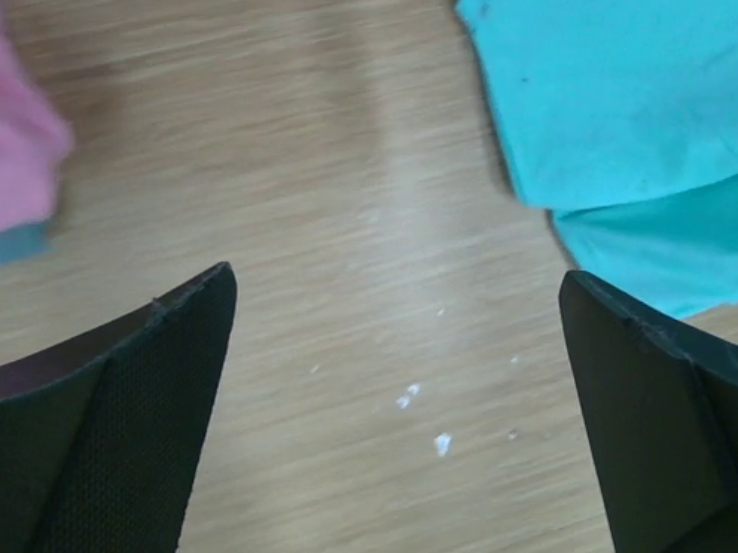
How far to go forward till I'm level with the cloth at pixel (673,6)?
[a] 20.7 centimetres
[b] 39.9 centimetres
a
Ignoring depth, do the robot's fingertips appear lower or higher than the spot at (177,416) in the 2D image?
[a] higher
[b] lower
a
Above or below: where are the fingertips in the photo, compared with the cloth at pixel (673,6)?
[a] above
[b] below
b
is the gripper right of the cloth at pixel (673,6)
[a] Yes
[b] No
b
